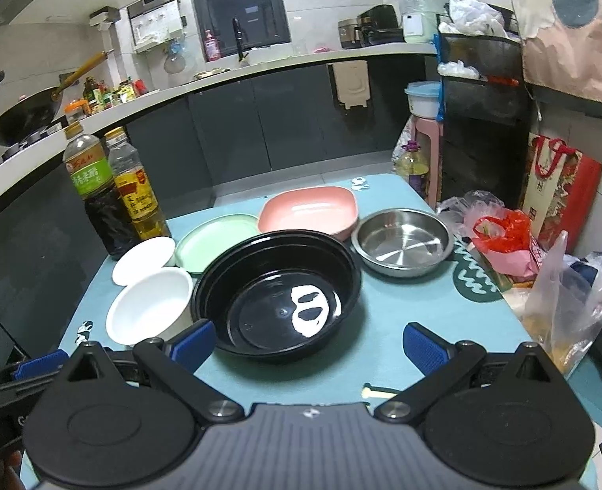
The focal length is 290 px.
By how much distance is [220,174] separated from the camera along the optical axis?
1817 mm

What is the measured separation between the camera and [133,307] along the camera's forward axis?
1.049 ft

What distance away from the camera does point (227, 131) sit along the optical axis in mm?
1664

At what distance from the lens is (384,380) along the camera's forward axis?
0.748ft

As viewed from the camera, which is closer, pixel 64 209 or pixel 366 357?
pixel 366 357

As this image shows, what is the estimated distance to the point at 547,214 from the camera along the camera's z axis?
72.3 centimetres

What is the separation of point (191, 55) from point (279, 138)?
1042mm

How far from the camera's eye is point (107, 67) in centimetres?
131.9

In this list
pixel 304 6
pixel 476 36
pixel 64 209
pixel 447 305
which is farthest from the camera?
pixel 304 6

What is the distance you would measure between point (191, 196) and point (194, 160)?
0.830 ft

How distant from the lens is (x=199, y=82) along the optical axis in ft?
4.789

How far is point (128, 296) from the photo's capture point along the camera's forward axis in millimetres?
318

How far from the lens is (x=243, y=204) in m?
0.543

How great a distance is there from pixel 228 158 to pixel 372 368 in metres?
1.740

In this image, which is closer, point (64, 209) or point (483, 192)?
point (64, 209)

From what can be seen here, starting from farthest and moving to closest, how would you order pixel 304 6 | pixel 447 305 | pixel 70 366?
pixel 304 6 > pixel 447 305 > pixel 70 366

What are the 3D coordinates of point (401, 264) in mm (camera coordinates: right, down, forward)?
(121, 23, 337)

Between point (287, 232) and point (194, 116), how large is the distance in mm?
1577

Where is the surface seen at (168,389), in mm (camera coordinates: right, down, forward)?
(-34, 36, 62)

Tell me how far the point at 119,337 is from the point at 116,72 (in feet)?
6.426

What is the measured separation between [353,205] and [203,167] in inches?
58.39

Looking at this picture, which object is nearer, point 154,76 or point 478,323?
point 478,323

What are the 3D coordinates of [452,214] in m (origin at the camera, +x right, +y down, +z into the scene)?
(0.525, -0.110, 0.919)
